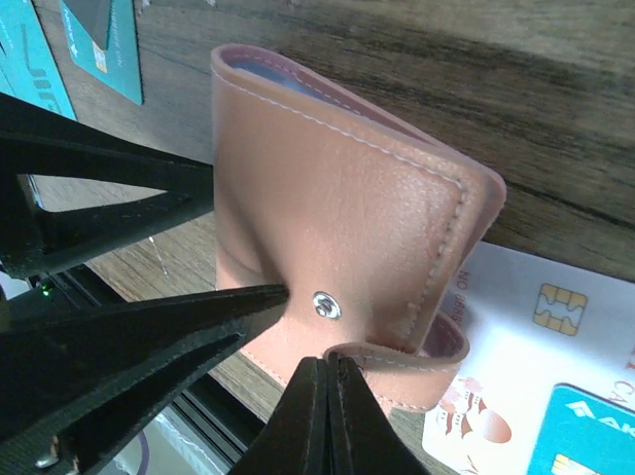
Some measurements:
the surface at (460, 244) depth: 0.072 m
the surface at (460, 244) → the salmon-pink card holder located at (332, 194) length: 0.029 m
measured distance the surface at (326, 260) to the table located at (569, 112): 0.057 m
